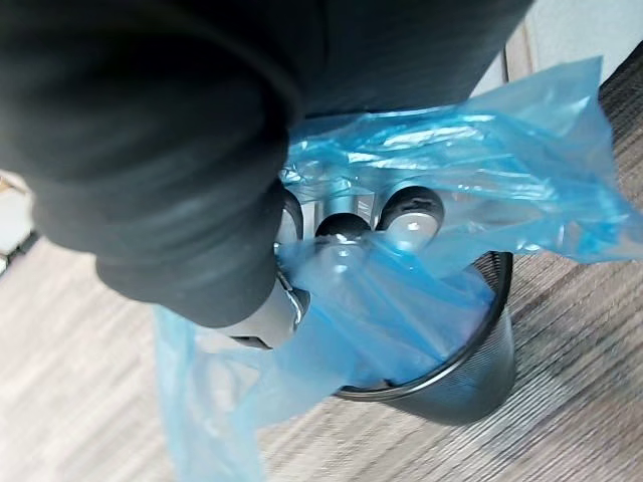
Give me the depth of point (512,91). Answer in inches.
4 in.
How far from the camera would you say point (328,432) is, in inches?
21 in.
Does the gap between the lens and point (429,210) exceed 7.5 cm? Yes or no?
Yes.
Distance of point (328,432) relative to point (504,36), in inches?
23 in.
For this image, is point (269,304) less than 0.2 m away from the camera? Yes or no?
Yes.
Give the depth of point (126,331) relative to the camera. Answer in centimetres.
92 cm.
